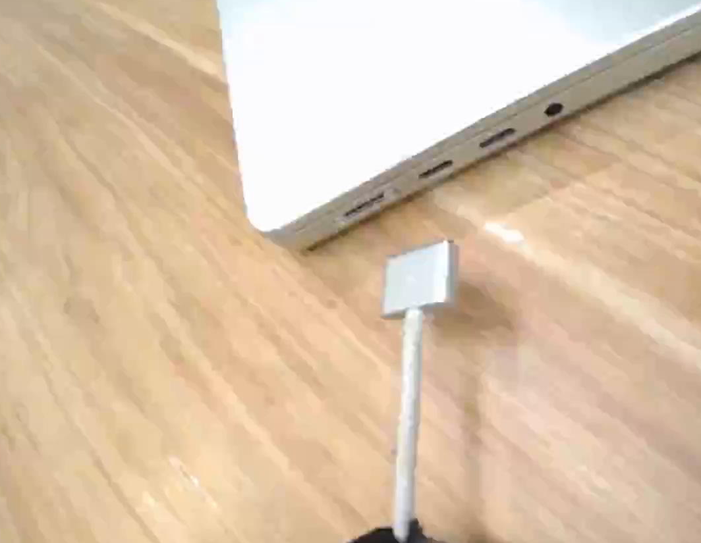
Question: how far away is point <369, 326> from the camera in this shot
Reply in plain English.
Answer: The camera is separated from point <369, 326> by 15.0 centimetres.

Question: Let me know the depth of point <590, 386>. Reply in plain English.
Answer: Along the camera's viewing axis, point <590, 386> is 11.8 centimetres out.

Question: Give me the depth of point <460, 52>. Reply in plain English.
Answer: From where the picture was taken, point <460, 52> is about 14.1 centimetres away.

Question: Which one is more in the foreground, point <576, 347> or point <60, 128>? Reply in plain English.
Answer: Looking at point <576, 347> and point <60, 128>, the camera sits closer to point <576, 347>.

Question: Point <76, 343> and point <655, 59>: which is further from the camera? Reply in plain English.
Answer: Of point <76, 343> and point <655, 59>, the more remote from the camera is point <76, 343>.

